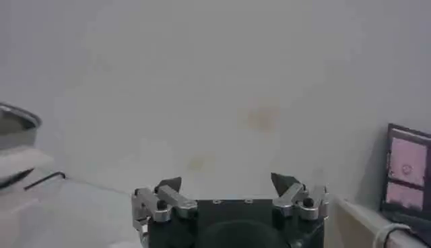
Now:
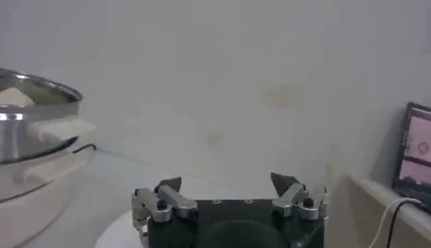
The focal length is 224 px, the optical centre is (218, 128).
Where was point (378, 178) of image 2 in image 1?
[364, 203]
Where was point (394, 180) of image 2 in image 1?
[381, 204]
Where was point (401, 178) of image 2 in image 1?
[387, 201]
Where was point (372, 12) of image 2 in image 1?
[347, 37]
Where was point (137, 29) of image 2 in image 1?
[114, 51]
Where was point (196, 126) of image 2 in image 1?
[175, 151]
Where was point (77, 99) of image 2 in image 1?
[34, 125]
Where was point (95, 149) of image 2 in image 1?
[63, 178]
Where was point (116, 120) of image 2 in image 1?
[89, 146]
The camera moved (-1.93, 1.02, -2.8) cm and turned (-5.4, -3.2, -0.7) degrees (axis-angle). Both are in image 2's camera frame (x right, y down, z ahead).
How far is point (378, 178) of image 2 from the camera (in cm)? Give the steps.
In image 1: (364, 203)
Lens distortion: small
With the camera's turn undone = (364, 203) rotated by (5.4, 3.2, 0.7) degrees = (377, 184)
Disparity in y = 184 - 178 = 6 px, too small to triangulate
Estimated depth ≈ 65.0 cm
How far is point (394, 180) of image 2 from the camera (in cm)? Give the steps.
In image 1: (381, 204)
Lens distortion: small
With the camera's turn undone = (381, 204) rotated by (5.4, 3.2, 0.7) degrees = (395, 186)
Disparity in y = 186 - 180 = 6 px, too small to triangulate
Estimated depth ≈ 59.2 cm
